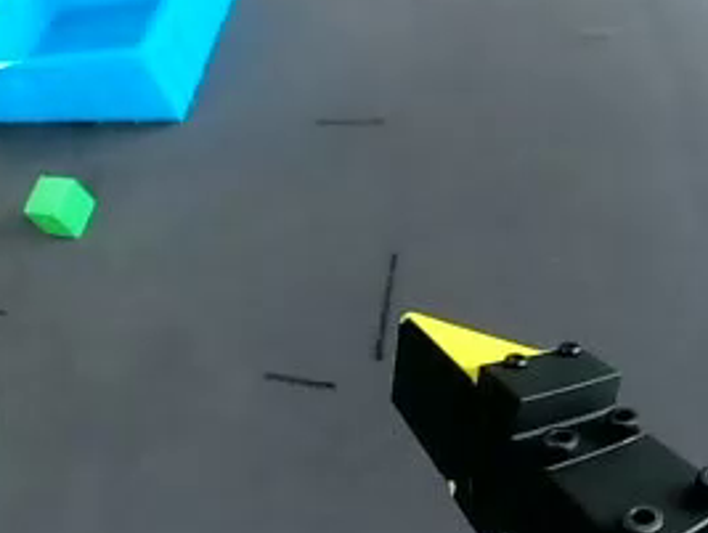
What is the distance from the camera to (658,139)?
0.967 ft

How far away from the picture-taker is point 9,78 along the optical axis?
0.34 metres

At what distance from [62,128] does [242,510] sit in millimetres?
328

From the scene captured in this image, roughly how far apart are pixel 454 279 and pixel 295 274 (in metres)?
0.09

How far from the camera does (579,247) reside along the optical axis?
0.917 ft

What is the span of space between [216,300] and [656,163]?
26.2 cm

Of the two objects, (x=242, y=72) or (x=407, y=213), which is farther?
(x=242, y=72)

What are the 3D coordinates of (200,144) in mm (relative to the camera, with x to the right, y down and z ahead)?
(-103, -81, 360)

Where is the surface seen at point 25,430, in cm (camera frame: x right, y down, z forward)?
(-18.2, 10.8, 28.1)

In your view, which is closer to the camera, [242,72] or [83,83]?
[83,83]

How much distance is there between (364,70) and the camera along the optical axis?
0.36 m

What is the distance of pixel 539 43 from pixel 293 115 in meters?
0.18

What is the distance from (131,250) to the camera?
33.0 cm

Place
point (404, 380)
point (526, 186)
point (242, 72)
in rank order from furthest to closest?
1. point (242, 72)
2. point (526, 186)
3. point (404, 380)

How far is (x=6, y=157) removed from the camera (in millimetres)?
394

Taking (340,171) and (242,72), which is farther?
(242,72)

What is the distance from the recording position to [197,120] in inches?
14.58

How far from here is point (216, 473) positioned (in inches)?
10.23

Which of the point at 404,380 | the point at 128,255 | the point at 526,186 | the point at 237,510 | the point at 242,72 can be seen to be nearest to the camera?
the point at 404,380

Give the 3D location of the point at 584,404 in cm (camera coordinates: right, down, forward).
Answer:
(3.7, 2.3, 8.2)

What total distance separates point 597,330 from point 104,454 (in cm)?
25.6

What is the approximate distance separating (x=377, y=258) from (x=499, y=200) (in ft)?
0.24

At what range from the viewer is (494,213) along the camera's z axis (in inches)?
11.75
